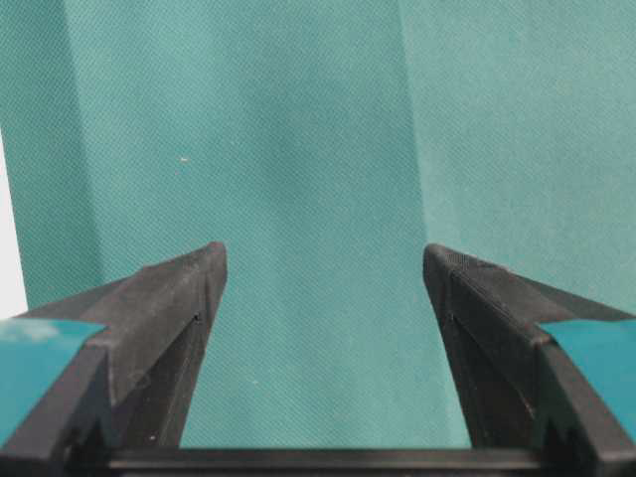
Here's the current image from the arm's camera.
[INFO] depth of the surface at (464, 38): 233 millimeters
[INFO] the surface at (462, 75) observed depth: 234 millimeters
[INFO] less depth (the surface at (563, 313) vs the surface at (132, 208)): the surface at (563, 313)
